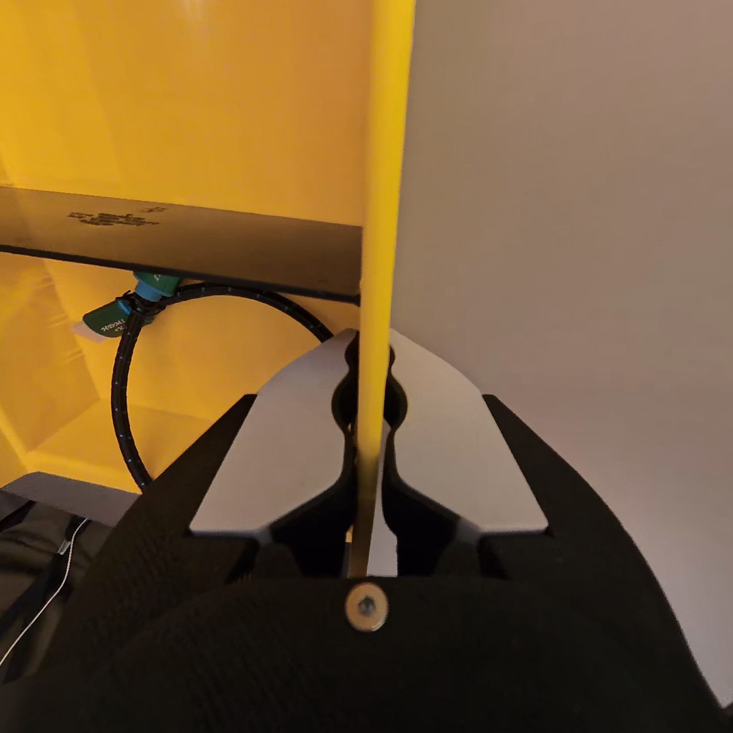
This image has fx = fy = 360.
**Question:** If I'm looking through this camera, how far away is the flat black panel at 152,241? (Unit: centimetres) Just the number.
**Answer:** 11.9

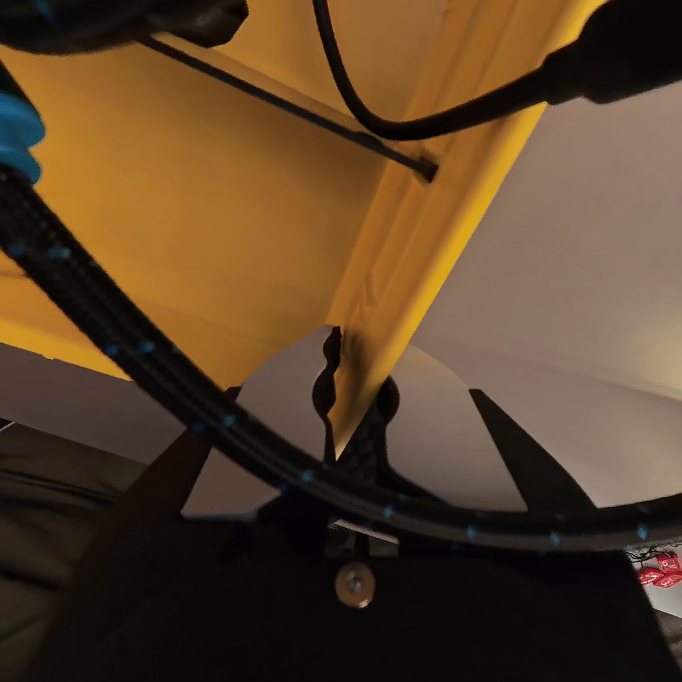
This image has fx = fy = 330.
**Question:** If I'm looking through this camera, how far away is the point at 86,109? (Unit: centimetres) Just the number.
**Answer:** 15.8

